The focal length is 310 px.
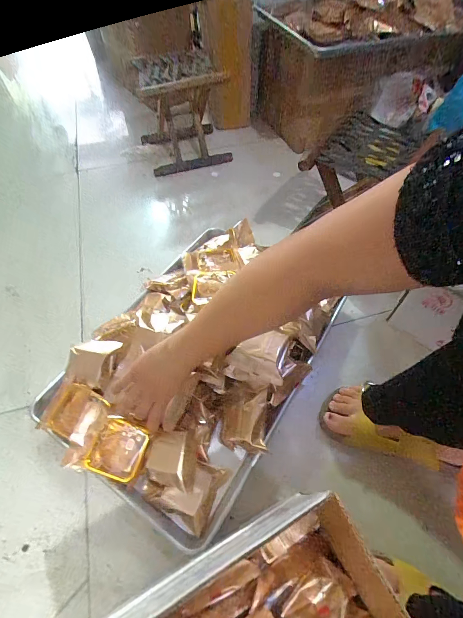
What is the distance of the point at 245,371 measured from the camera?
567mm

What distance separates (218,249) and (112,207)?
1.653ft

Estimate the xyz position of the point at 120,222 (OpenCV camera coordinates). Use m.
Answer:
(-0.372, -0.289, 1.037)

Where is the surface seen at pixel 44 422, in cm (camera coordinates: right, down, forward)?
(-33.0, 20.1, 54.7)

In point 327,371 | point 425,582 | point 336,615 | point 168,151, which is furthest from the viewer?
point 168,151

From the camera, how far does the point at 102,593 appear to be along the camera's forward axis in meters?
0.46

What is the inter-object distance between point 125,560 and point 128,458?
0.495 ft

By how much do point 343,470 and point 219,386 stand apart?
26.6cm

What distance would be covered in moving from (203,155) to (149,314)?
0.77 m

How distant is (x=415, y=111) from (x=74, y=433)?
1248 millimetres

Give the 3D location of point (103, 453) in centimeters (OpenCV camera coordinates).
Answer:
(-21.3, 24.1, 51.5)

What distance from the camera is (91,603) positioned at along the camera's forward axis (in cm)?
45.8

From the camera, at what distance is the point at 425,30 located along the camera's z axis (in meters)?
0.79

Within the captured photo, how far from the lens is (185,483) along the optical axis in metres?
0.50

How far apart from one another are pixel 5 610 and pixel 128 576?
18.3cm

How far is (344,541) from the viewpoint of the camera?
350mm

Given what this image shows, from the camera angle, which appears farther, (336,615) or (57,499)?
(57,499)

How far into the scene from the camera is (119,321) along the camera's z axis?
65.3 centimetres

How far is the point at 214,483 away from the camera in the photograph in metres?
0.54

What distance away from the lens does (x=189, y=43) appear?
994mm

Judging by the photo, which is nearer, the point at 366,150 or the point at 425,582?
the point at 425,582

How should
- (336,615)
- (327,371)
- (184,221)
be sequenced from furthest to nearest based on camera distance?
(184,221), (327,371), (336,615)

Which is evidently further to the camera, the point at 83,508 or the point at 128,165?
the point at 128,165
